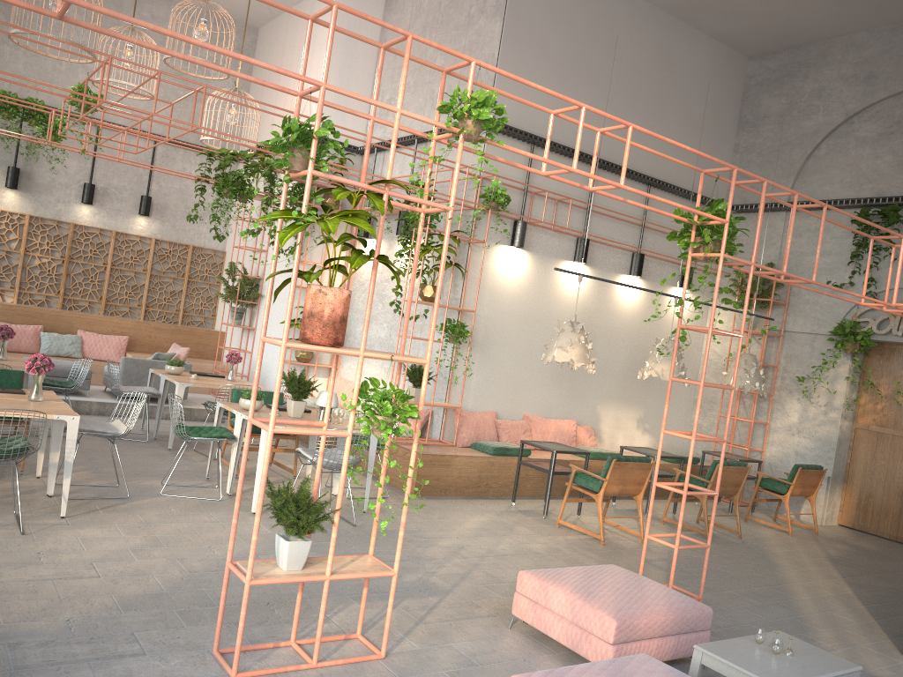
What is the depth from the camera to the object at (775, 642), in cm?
441.0
